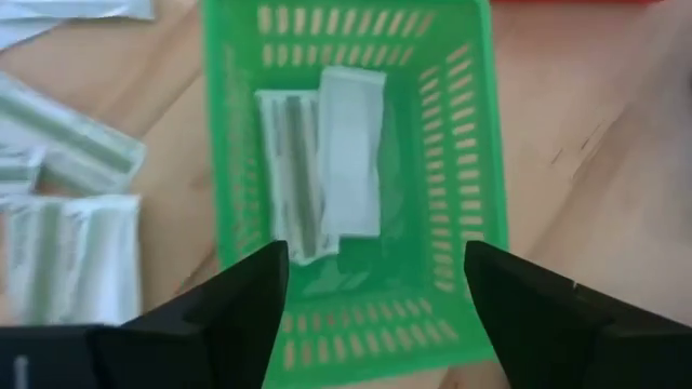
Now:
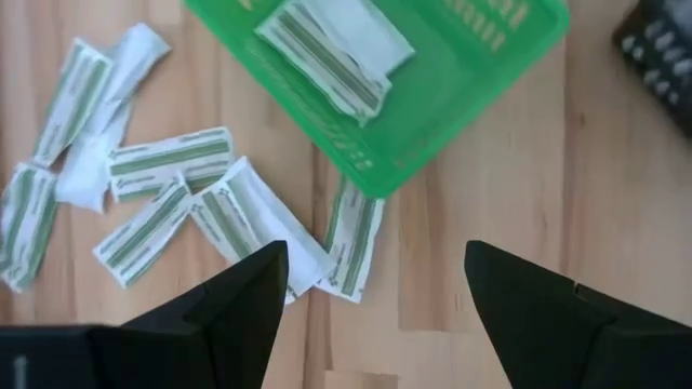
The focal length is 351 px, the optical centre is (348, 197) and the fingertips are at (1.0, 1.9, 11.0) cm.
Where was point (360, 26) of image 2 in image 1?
[352, 171]
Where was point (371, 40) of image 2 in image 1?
[351, 192]
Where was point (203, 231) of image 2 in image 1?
[6, 242]
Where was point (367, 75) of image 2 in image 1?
[324, 223]
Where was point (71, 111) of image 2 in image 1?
out of view
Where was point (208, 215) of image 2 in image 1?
[32, 227]
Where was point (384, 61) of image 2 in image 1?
[348, 222]
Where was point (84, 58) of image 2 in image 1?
out of view
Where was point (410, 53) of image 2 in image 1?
[373, 235]
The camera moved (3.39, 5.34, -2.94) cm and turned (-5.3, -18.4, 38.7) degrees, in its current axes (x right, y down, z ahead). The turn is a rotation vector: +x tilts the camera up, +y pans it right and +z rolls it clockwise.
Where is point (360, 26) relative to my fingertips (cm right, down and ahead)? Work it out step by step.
Same point in image 1: (352, 171)
Lens distortion: small
Corrected for the turn = (352, 171) rotated by (5.3, 18.4, -38.7) degrees = (431, 103)
Shift in y = 103 - 26 = 77 px
Pixels from centre = 103 - 197 = -94 px
Depth = (focal length * move down - pixels from centre * move ahead) / shift = (351 * 5.34 - (-94) * (-2.94)) / 77 = (1874.34 - 276.36) / 77 = 1597.98 / 77 = 20.8 cm
Right of the camera = (x - centre x) * depth / focal length = (360 - 348) * 20.8 / 351 = 0.7 cm
Down from the camera = (y - centre y) * depth / focal length = (26 - 197) * 20.8 / 351 = -10.1 cm
From the fingertips = (right, down, depth) - fingertips = (0.7, -10.1, 20.8) - (1.0, 1.9, 11.0) = (-0.3, -12.0, 9.8) cm
Between the fingers? no
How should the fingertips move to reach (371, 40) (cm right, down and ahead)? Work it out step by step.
Same point in image 1: (351, 192)
Lens distortion: small
Corrected for the turn = (351, 192) rotated by (5.3, 18.4, -38.7) degrees = (444, 121)
Shift in y = 121 - 40 = 81 px
Pixels from centre = 121 - 197 = -76 px
Depth = (focal length * move down - pixels from centre * move ahead) / shift = (351 * 5.34 - (-76) * (-2.94)) / 81 = (1874.34 - 223.44) / 81 = 1650.9 / 81 = 20.4 cm
Right of the camera = (x - centre x) * depth / focal length = (371 - 348) * 20.4 / 351 = 1.3 cm
Down from the camera = (y - centre y) * depth / focal length = (40 - 197) * 20.4 / 351 = -9.1 cm
From the fingertips = (right, down, depth) - fingertips = (1.3, -9.1, 20.4) - (1.0, 1.9, 11.0) = (0.3, -11.0, 9.4) cm
Between the fingers? no
